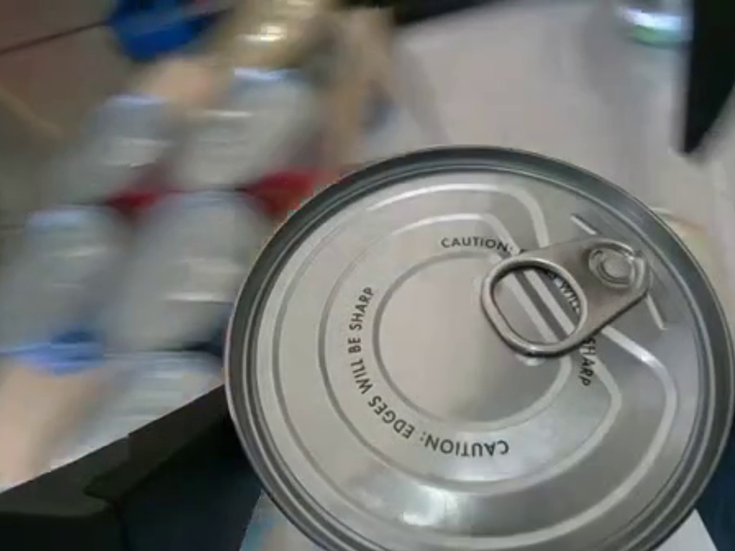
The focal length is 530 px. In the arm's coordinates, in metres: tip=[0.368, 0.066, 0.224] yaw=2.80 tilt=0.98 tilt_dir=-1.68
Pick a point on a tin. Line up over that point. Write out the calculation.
Tin: at (481, 366)
Spot straight below the gripper: (472, 393)
Gap right in the picture ≈ 0.008 m
Gap up in the picture ≈ -0.008 m (as if seen from straight overhead; perspective puts the point's pixel above the landing spot)
Picture right, in the arm's axes = (cos(yaw), sin(yaw)) = (cos(2.80), sin(2.80)) = (-0.942, 0.335)
Picture up, in the arm's axes = (-sin(yaw), cos(yaw)) = (-0.335, -0.942)
Move = gap right × picture right + gap up × picture up = 0.008 × (-0.942, 0.335) + (-0.008) × (-0.335, -0.942) = (-0.005, 0.010) m
Target = tip + move = (0.368, 0.066) + (-0.005, 0.010) = (0.363, 0.076) m
Distance to move = √((-0.005)² + 0.010²) = 0.011 m
Already lined up (within 0.02 m)? 0.011 < 0.02, so yes
